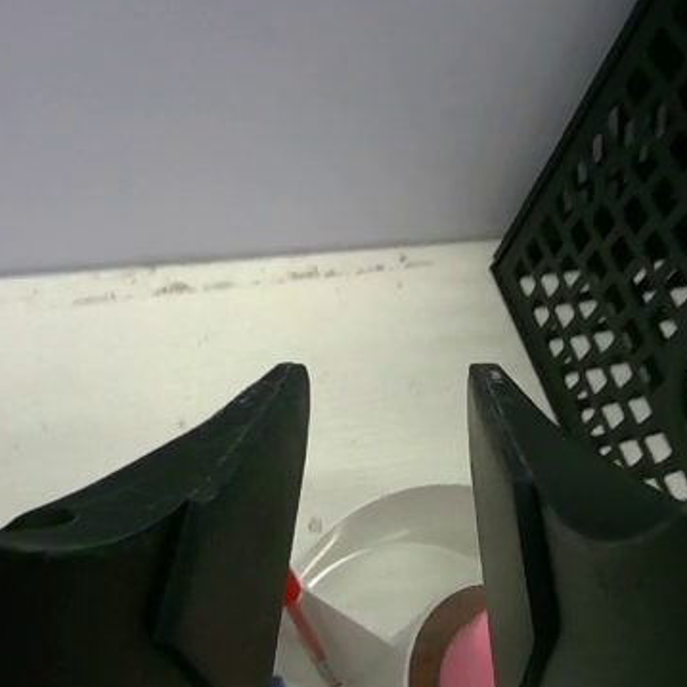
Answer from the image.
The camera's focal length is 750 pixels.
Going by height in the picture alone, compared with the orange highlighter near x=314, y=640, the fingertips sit higher.
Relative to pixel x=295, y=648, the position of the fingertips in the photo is higher.
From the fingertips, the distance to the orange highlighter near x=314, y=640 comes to 6.0 inches.
